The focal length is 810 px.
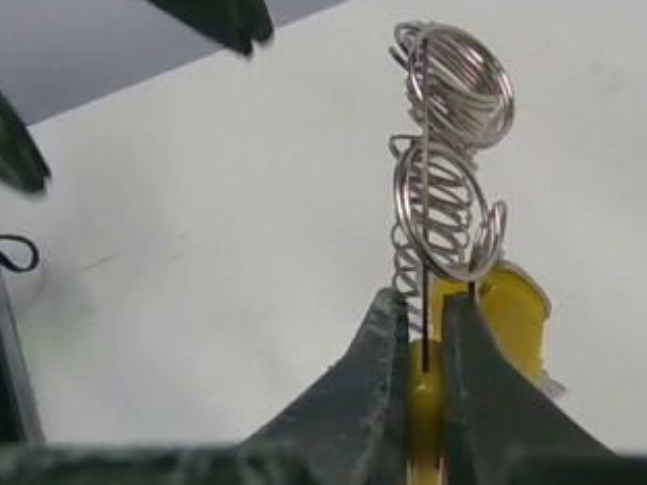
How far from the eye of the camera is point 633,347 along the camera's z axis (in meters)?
0.443

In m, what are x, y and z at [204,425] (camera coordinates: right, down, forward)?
(-0.066, 0.103, 0.472)

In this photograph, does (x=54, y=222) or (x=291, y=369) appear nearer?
(x=291, y=369)

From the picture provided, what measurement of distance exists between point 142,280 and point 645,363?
0.331m

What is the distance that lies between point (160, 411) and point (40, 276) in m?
0.164

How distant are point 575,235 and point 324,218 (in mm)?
174

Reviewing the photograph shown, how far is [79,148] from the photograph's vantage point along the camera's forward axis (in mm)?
692

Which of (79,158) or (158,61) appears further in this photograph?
(158,61)

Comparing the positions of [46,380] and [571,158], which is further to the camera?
[571,158]

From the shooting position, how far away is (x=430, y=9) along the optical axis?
742 millimetres

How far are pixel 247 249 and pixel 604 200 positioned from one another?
0.246m

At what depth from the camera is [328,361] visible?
1.589 ft

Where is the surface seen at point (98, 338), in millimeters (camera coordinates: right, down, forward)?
(-140, 61, 538)

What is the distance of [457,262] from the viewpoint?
0.130 meters

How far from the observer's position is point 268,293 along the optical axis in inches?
20.98

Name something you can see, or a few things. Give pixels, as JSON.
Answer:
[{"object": "keyring", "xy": [453, 156]}]

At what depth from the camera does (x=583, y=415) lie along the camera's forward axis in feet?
1.378

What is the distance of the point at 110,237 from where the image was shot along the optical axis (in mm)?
604
